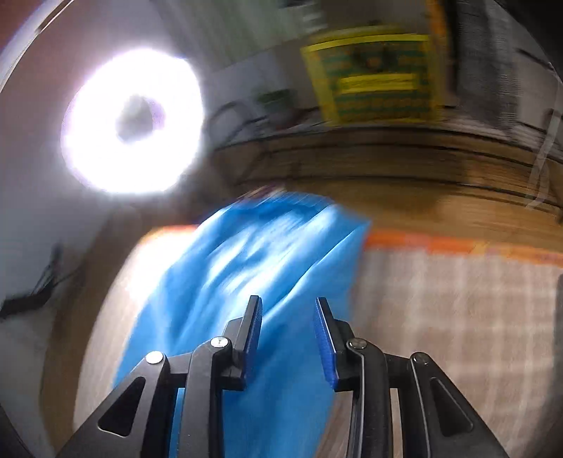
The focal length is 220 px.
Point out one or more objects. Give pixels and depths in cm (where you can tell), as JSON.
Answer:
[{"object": "yellow-green sign", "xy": [372, 73], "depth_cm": 40.7}, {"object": "coat", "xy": [264, 264], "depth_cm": 23.0}, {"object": "bright ring lamp", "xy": [130, 119]}]

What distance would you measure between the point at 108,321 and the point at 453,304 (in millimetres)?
588

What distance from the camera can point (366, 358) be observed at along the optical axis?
2.50 inches

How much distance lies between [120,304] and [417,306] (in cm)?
51.0

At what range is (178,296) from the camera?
251 mm

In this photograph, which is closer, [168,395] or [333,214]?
[168,395]

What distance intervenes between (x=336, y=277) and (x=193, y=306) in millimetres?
171

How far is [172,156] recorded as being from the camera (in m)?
0.382

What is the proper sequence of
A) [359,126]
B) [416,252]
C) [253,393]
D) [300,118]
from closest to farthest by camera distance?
[253,393]
[416,252]
[359,126]
[300,118]

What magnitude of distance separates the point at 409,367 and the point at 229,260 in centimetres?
22.7

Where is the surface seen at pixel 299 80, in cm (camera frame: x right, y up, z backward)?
(6.5, 60.7, -64.1)

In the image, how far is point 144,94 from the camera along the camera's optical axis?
10.78 inches

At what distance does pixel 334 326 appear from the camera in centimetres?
9.0

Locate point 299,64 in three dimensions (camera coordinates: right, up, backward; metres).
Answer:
(0.060, 0.642, -0.580)

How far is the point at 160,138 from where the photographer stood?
13.80 inches

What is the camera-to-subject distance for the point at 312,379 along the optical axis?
14.6 cm

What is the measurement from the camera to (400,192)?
675 millimetres

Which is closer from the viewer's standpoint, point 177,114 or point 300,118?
point 177,114
